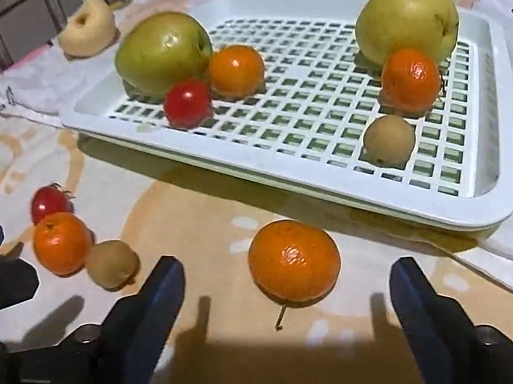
In the real world, how wide is the orange at (x=294, y=262)? 3.9 centimeters
Can you tell me which is farther away, the large green fruit at (x=167, y=50) or the orange at (x=294, y=262)? the large green fruit
